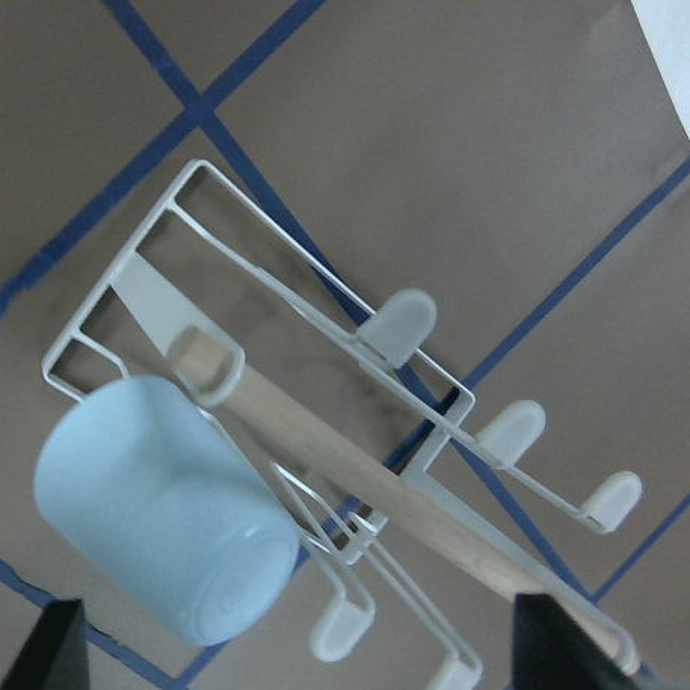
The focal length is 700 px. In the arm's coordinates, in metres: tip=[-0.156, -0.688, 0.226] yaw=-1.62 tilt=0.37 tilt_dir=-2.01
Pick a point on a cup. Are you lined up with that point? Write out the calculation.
Cup: pixel (144, 486)
Spot straight below the gripper: (210, 494)
Error right in the image ~ -0.019 m
Error up in the image ~ 0.001 m
Image right, in the arm's axes = (cos(yaw), sin(yaw)) = (cos(-1.62), sin(-1.62)) = (-0.049, -0.999)
Image up, in the arm's axes = (-sin(yaw), cos(yaw)) = (0.999, -0.049)
Move = error right * image right + error up * image up = -0.019 * (-0.049, -0.999) + 0.001 * (0.999, -0.049) = (0.002, 0.019) m
Goal = tip + move = (-0.156, -0.688) + (0.002, 0.019) = (-0.154, -0.669) m
Distance to move = sqrt(0.002**2 + 0.019**2) = 0.019 m
Lined up (within 0.02 m)? 0.019 < 0.02, so yes
